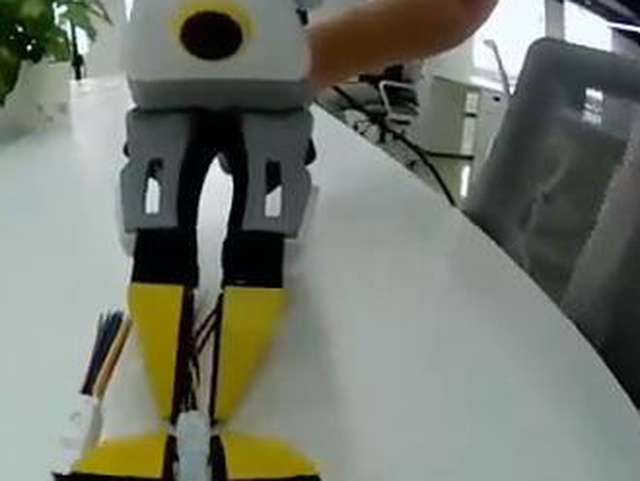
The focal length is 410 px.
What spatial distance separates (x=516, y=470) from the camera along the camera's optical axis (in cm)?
12.5

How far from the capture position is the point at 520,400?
0.516 ft

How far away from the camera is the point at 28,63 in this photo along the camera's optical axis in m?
0.47

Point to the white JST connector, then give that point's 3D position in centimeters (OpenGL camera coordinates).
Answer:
(197, 448), at (-3.4, -6.4, -10.9)

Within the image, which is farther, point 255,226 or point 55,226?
point 55,226

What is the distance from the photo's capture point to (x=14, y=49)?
435 mm

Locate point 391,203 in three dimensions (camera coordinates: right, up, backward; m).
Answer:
(0.062, 0.031, -0.344)

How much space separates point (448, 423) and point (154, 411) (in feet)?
0.37

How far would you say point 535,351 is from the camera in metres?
0.19

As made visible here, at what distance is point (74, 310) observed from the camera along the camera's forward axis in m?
0.17

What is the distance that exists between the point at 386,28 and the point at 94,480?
34.7 centimetres

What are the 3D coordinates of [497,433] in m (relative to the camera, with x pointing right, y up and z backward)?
(0.076, -0.074, -0.141)

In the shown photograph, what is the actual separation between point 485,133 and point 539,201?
307.8cm

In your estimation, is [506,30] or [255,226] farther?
[506,30]

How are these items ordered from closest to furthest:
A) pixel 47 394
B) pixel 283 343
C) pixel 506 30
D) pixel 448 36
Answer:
pixel 47 394
pixel 283 343
pixel 448 36
pixel 506 30

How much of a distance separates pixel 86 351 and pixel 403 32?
329 mm

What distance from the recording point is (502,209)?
0.31m

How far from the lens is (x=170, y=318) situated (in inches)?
5.18
